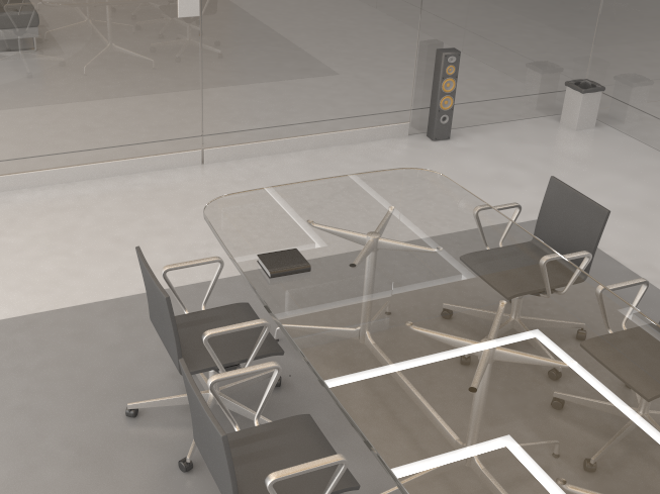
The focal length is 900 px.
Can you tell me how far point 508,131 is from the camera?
24.0 ft

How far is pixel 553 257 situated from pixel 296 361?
4.33 feet

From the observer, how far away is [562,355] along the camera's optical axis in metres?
3.30

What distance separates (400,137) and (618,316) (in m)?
3.74

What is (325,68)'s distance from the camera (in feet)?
21.4

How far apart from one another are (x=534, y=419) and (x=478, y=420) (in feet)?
0.61

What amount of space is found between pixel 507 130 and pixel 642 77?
1094mm

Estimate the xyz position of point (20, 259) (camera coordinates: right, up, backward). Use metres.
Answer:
(-1.79, -0.07, -5.10)

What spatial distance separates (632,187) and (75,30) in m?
3.97

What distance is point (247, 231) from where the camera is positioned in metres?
4.01

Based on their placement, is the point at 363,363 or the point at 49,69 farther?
the point at 49,69

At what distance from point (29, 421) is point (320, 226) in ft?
5.08

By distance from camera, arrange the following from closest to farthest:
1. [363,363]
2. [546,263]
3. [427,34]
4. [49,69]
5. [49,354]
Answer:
[363,363] → [546,263] → [49,354] → [49,69] → [427,34]

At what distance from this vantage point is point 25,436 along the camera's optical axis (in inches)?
149

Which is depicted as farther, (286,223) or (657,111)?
(657,111)

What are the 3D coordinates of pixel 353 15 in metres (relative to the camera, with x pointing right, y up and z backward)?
(0.17, 1.66, -6.42)

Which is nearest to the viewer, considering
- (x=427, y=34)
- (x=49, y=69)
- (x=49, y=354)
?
(x=49, y=354)

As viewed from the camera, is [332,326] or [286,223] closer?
[332,326]

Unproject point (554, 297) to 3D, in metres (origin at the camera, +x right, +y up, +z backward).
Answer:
(0.90, -0.20, -3.66)

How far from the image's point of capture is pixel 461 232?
162 inches

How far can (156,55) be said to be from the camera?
19.4ft

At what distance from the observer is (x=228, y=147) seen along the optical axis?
254 inches

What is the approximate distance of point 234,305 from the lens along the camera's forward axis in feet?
13.1
